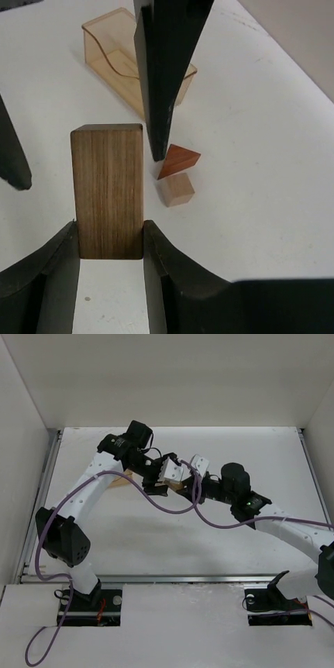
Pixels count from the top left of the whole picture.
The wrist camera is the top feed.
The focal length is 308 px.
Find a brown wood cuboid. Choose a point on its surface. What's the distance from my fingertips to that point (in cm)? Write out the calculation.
Where the fingertips would meet: pixel (112, 228), depth ≈ 14.9 cm
Brown wood cuboid: pixel (106, 186), depth ≈ 13.6 cm
Forward = object depth - fingertip depth = 13.6 - 14.9 = -1.3 cm
Right of the fingertips ≈ -0.2 cm
Down from the fingertips ≈ -2.0 cm
Straight-line distance = √(forward² + right² + down²) = √((-1.3)² + (-0.2)² + (-2.0)²) = 2.4 cm
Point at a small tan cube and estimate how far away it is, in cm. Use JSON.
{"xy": [176, 189], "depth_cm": 36.7}
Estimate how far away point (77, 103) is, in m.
0.447
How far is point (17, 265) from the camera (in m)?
0.093
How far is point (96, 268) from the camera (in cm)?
34.5
